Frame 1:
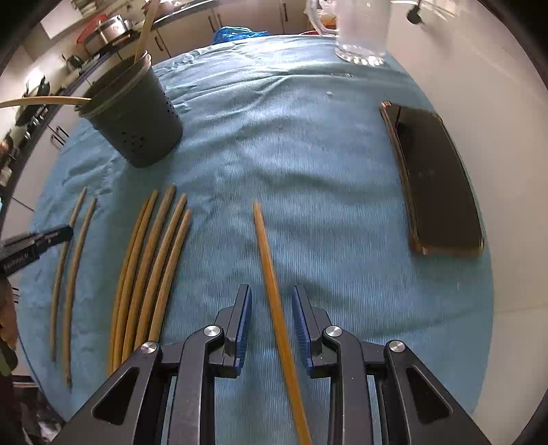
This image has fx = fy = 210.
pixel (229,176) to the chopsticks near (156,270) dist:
0.094 m
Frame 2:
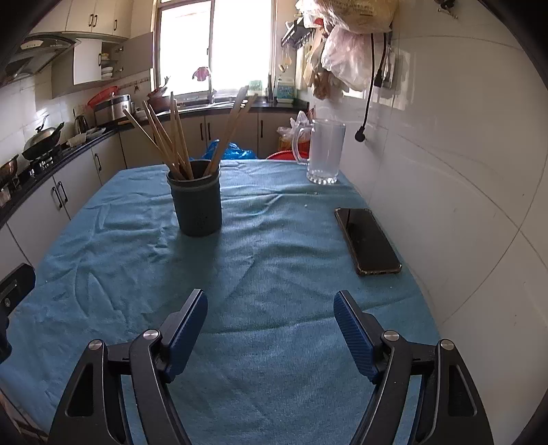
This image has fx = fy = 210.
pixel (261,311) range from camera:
0.234 m
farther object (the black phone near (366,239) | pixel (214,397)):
the black phone near (366,239)
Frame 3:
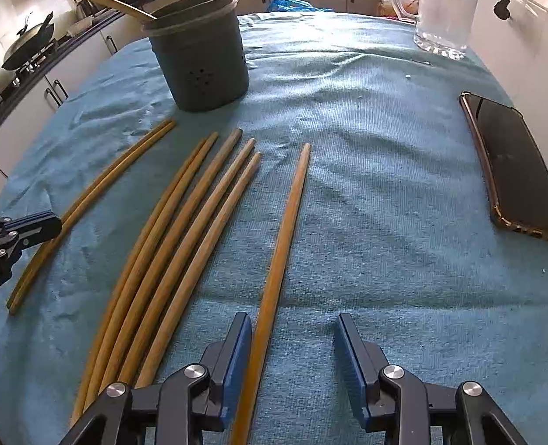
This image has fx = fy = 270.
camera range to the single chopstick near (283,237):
0.148 m
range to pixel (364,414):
0.058 m
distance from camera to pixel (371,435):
0.089 m
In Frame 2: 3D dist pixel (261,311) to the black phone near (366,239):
0.211 m
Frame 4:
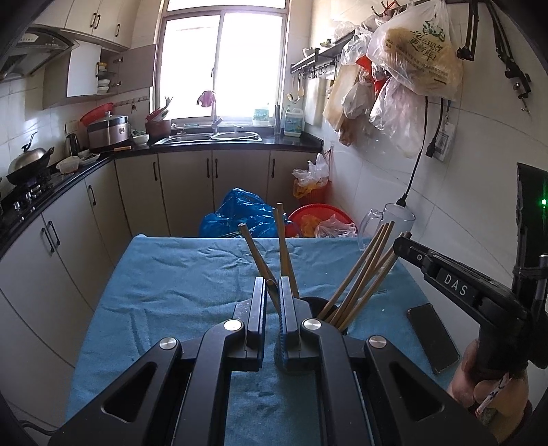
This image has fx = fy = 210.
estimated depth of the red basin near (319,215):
0.953 m
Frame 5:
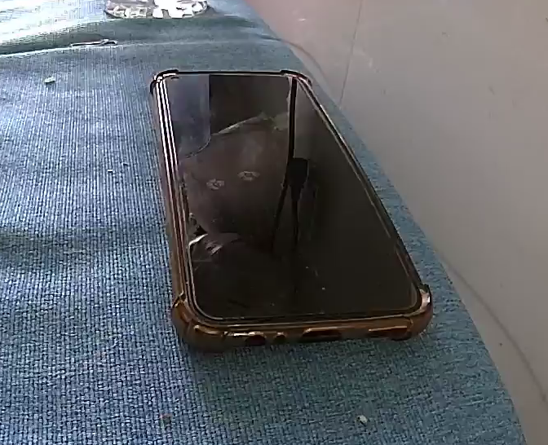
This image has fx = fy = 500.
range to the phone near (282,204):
0.176 m
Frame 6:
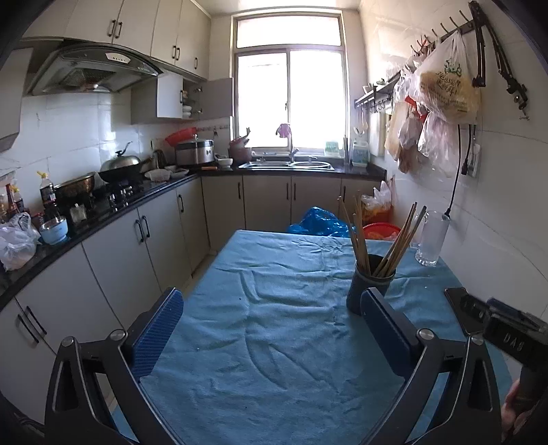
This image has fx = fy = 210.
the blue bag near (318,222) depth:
1.026 m
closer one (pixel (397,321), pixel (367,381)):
pixel (397,321)
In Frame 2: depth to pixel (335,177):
0.503 m
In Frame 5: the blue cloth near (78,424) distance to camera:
0.109 m
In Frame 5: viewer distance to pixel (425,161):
0.403 m
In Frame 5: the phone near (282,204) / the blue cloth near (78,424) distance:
0.101 m
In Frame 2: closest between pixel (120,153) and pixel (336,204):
pixel (336,204)
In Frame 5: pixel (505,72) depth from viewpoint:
0.302 m
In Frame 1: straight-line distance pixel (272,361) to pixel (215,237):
0.094 m
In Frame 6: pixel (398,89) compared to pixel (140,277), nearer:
pixel (398,89)
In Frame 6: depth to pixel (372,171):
1.548 m
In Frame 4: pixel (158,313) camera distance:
0.311 m
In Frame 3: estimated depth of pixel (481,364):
0.094 m
